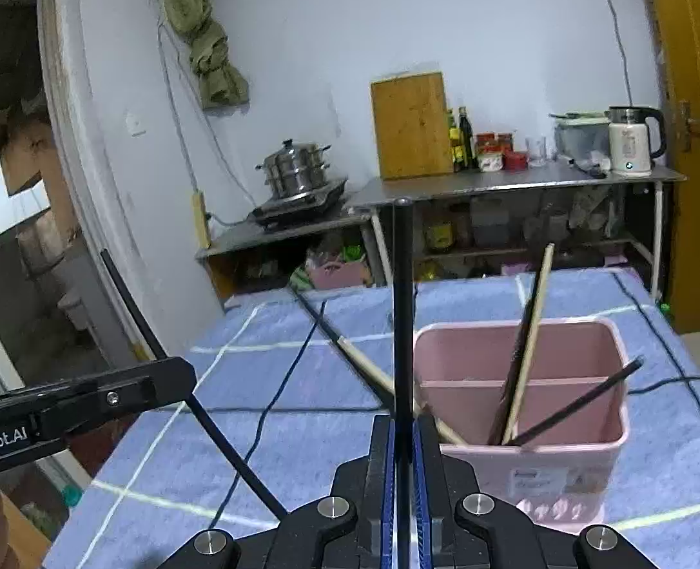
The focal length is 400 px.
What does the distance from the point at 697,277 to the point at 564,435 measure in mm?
1514

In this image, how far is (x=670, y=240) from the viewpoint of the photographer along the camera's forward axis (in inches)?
45.76

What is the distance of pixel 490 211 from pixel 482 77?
0.576m

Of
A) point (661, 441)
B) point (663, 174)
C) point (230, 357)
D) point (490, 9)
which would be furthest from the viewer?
point (490, 9)

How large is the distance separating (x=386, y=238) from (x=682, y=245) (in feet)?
3.761

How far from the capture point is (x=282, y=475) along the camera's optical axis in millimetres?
372

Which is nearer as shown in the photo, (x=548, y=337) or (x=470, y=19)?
(x=548, y=337)

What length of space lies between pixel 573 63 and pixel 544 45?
5.53 inches

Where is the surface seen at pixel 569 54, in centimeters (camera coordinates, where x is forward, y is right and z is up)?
(125.4, 85.2, 98.8)

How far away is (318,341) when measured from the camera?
600mm

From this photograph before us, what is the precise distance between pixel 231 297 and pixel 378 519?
5.499 feet

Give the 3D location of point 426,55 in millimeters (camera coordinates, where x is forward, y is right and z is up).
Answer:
(1442, 284, 965)

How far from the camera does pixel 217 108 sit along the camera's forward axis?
1.707m

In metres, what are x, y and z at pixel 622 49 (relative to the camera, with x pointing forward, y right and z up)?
(1.157, 1.079, 1.045)

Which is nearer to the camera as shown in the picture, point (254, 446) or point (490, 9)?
point (254, 446)

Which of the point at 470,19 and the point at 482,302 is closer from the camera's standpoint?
the point at 482,302

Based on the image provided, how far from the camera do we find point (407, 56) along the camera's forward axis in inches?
57.59

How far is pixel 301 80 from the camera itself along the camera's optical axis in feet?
5.306

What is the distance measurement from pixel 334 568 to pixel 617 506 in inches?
11.57

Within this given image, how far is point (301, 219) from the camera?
1.427 meters

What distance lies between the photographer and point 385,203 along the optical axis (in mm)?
1298

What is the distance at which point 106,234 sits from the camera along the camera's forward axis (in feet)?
3.988

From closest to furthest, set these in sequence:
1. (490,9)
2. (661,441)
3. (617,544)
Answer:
(617,544)
(661,441)
(490,9)
